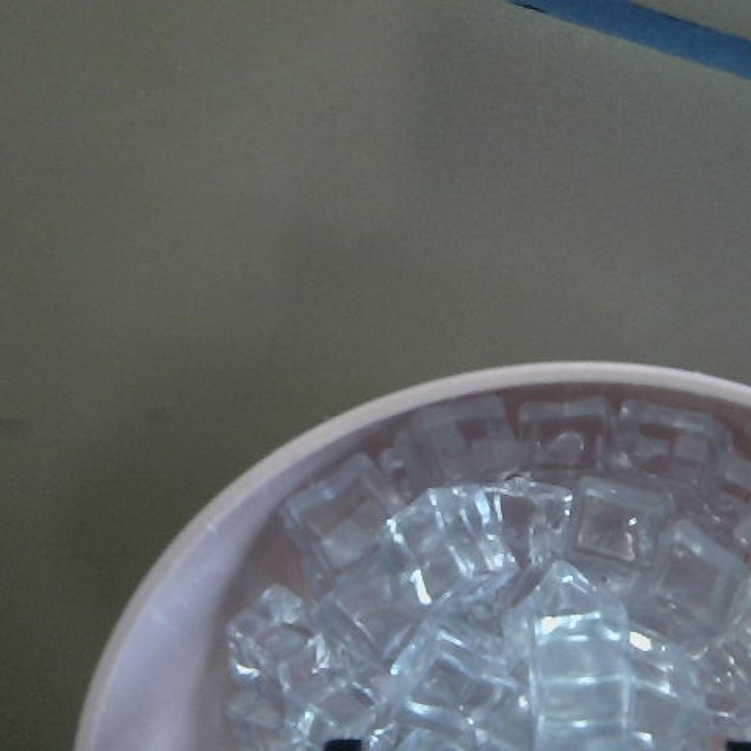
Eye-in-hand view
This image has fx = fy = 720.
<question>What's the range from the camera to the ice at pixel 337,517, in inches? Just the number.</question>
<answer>7.1</answer>
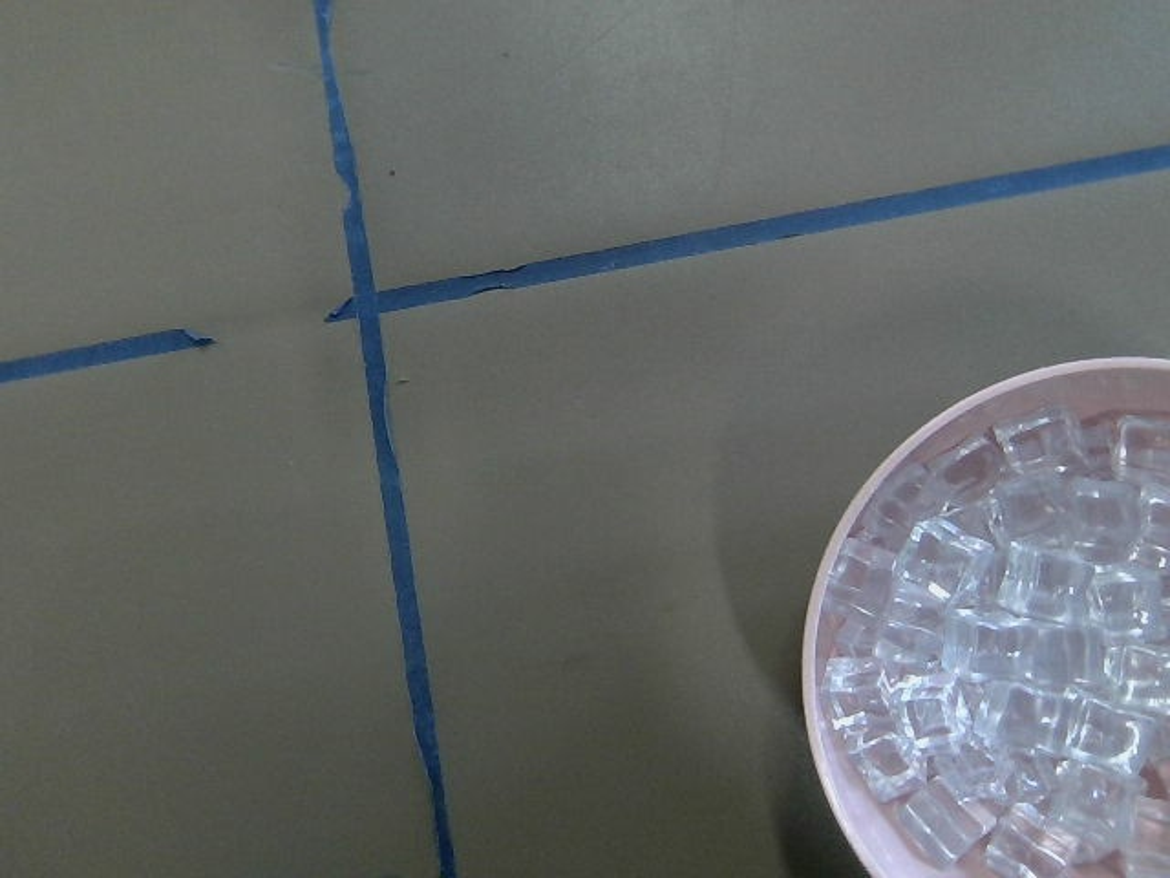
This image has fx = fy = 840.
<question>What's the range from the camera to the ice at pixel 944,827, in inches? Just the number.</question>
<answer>12.0</answer>
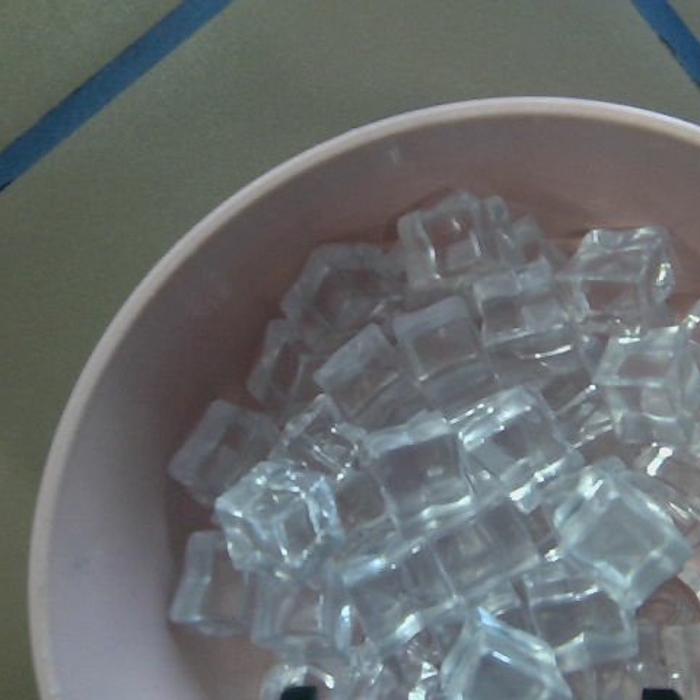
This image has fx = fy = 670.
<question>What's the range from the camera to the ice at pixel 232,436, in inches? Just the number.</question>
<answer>7.2</answer>
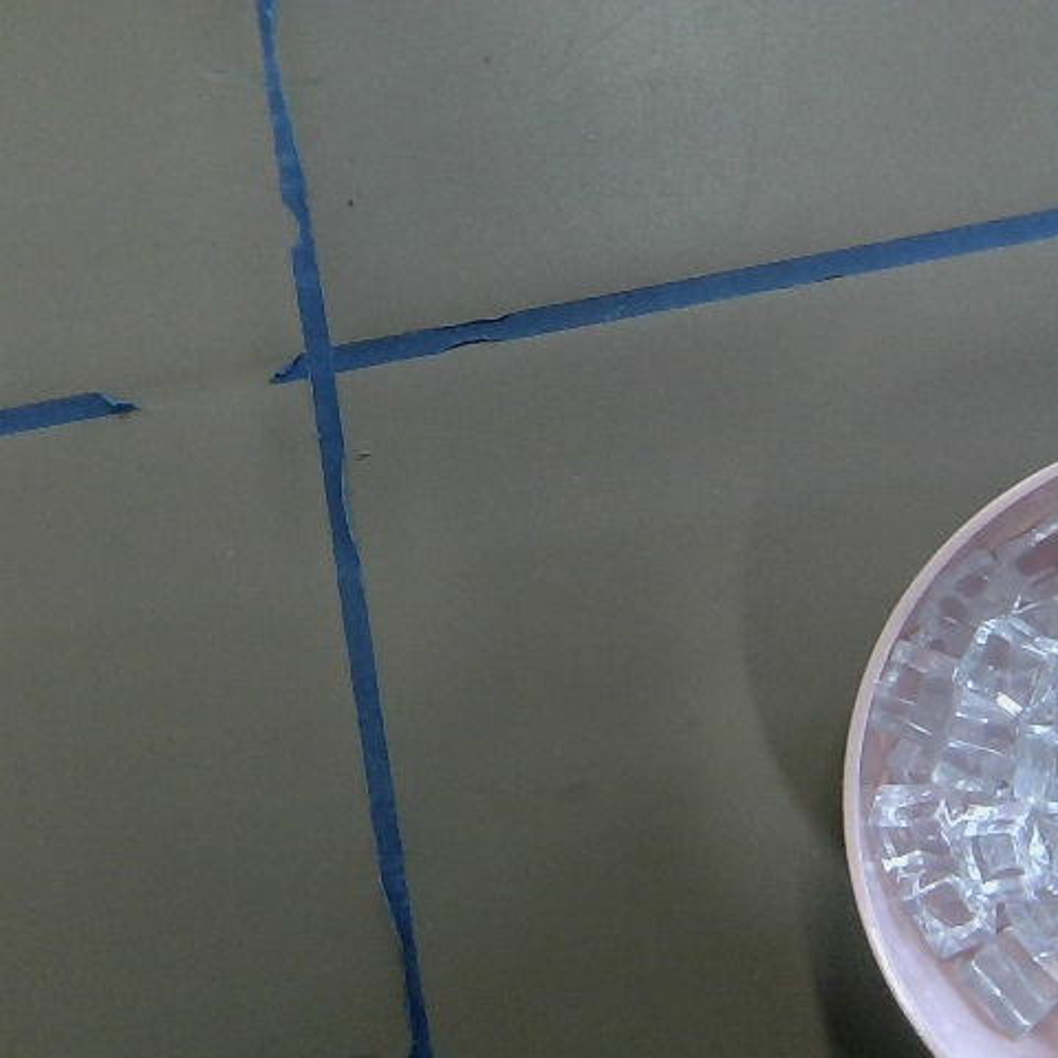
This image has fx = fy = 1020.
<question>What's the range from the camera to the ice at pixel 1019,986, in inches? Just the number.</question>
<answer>12.0</answer>
